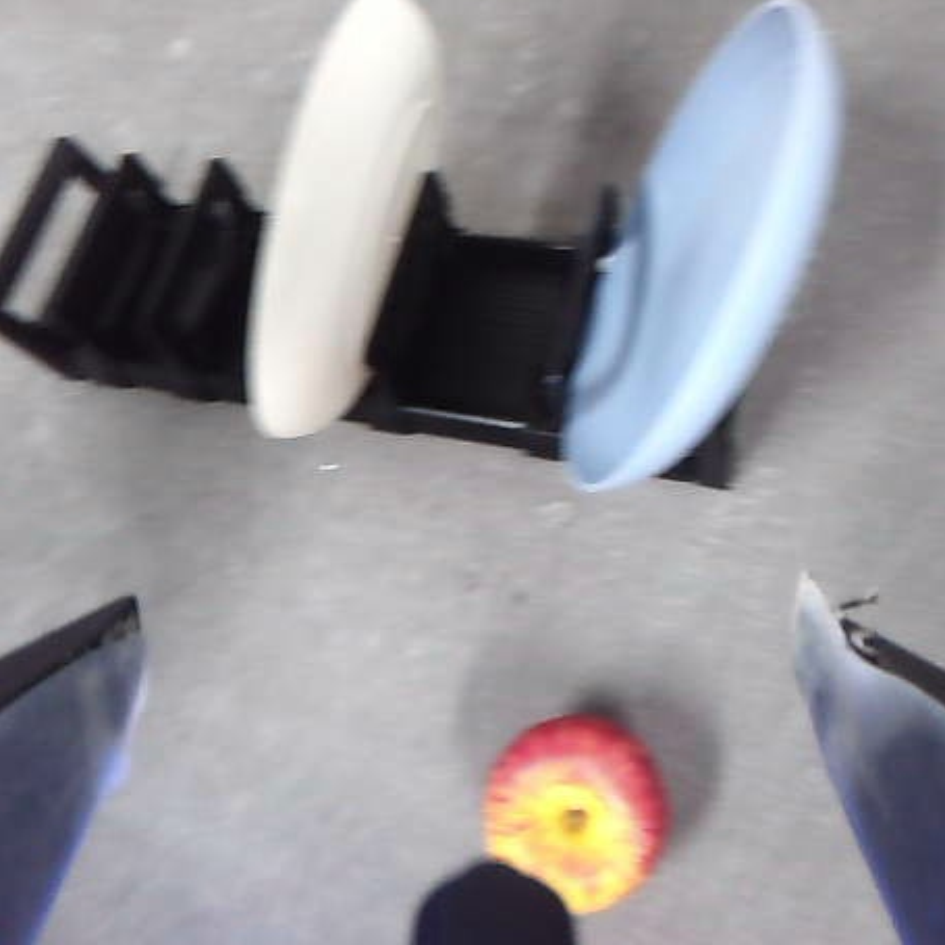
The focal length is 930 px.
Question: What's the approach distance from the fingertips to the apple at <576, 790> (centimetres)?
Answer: 15.9 cm

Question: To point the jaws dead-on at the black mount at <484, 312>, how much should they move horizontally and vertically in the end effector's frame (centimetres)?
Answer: Right by 0.4 cm, down by 4.2 cm

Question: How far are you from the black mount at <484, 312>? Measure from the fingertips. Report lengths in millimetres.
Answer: 375 mm

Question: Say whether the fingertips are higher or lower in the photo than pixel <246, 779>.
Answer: Higher

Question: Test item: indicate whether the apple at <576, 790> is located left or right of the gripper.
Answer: Right

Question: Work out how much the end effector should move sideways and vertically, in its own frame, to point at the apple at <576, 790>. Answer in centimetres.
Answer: Right by 3.6 cm, down by 17.0 cm

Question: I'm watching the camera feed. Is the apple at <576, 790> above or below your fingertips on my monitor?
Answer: Below

